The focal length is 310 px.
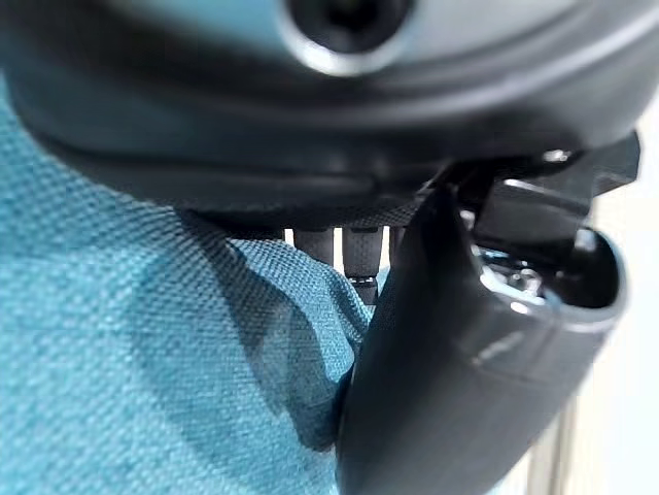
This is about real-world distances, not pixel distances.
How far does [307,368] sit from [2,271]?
64 mm

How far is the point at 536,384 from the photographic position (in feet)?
0.20

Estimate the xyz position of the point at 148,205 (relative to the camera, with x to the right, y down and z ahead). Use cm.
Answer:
(-4.3, -1.2, 6.8)

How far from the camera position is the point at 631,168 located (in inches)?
2.60

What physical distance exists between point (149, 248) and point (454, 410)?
7.4cm

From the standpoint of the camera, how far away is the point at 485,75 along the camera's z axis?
0.05 m

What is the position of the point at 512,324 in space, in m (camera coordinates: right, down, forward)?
(0.031, 0.012, 0.057)

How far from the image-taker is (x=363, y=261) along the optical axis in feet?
0.46

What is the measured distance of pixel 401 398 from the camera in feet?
0.24

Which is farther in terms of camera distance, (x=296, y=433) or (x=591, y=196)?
(x=296, y=433)

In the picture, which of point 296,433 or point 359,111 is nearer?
point 359,111

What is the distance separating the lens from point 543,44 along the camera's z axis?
0.145ft

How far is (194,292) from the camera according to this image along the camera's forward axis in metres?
0.07

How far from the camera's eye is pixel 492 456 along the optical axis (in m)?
0.07

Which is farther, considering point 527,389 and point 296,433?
point 296,433

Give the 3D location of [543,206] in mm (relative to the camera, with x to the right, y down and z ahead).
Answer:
(39, -10, 62)

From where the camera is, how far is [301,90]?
48mm

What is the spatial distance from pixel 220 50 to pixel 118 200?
0.126ft

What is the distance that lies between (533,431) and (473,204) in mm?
51

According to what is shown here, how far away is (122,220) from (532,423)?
0.10m
